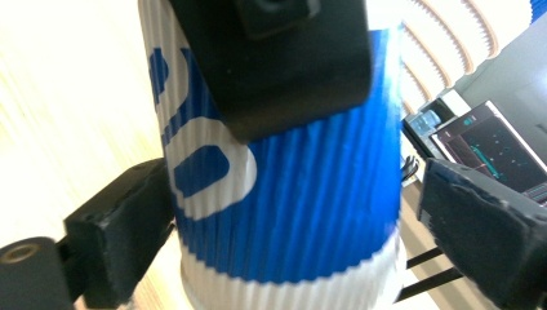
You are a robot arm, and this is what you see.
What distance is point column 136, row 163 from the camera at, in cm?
18.8 centimetres.

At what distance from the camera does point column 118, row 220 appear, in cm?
6.2 centimetres or so.

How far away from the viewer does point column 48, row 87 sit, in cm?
Its depth is about 17.3 centimetres.

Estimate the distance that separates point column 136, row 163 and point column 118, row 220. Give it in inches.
5.4 inches

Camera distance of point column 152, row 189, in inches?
Maybe 3.0 inches.

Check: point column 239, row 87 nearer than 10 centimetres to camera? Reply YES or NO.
YES

